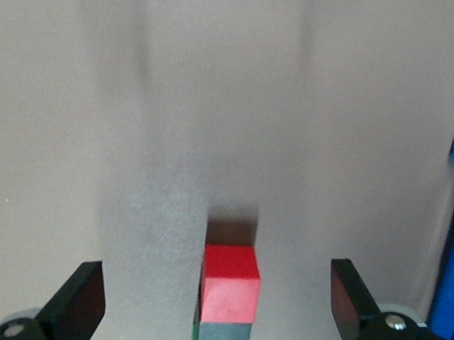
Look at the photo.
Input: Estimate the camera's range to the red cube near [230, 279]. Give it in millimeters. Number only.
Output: 237
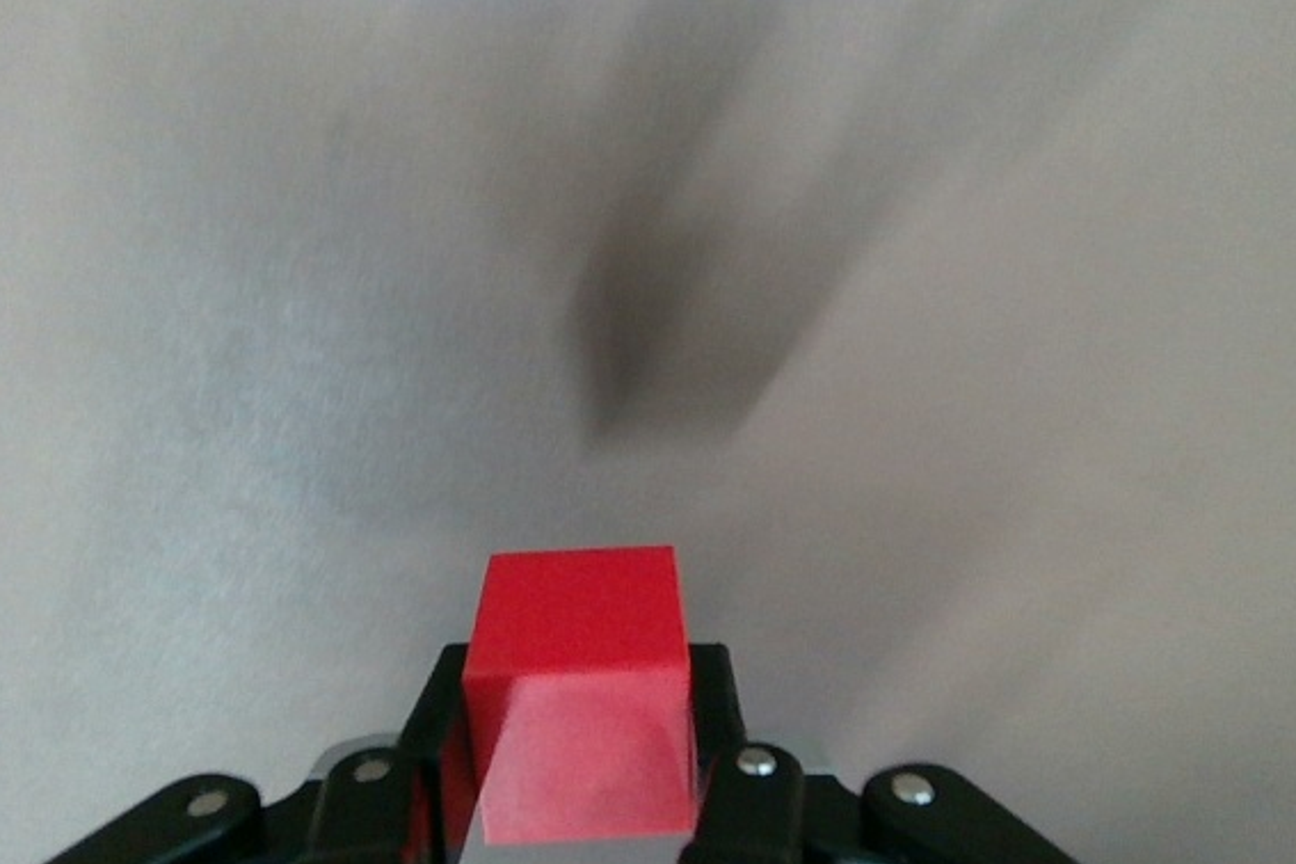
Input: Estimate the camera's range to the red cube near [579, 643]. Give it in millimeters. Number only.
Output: 141
